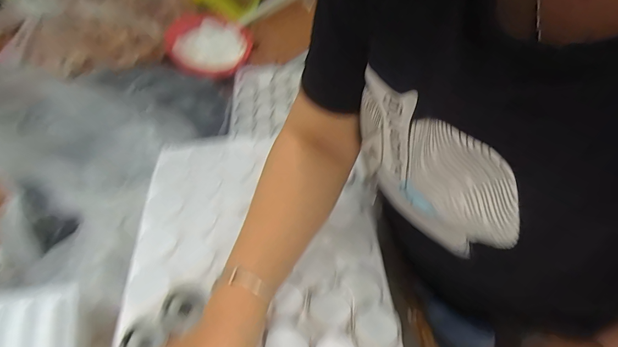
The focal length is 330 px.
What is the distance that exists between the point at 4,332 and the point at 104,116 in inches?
14.33

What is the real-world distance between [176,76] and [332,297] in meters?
0.782

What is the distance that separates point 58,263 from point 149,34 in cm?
75.3

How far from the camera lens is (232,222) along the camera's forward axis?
0.429 m

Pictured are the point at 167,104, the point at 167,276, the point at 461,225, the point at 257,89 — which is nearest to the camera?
the point at 461,225

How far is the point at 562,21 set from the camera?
0.541ft

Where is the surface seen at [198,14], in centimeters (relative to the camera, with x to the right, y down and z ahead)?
(-36.4, -52.5, 110.5)

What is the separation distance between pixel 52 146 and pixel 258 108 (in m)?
0.485

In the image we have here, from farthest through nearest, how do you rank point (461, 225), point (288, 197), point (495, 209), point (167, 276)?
point (167, 276) → point (288, 197) → point (461, 225) → point (495, 209)

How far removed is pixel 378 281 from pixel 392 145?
0.589ft

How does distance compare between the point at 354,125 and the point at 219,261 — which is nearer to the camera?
the point at 354,125

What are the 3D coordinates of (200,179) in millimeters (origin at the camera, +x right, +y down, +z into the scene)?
(-155, 8, 477)

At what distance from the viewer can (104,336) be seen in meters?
0.532

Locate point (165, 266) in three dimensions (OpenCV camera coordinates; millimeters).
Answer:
(-171, 110, 394)

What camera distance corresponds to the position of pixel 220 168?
487 millimetres

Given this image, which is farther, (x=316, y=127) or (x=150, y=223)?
(x=150, y=223)

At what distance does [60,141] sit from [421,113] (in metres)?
0.622

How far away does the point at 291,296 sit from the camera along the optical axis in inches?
14.19

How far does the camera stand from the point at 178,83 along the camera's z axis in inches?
34.63

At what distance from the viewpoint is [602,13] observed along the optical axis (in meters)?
0.152

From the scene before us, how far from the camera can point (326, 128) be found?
1.076 ft

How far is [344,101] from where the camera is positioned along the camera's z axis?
1.035 feet
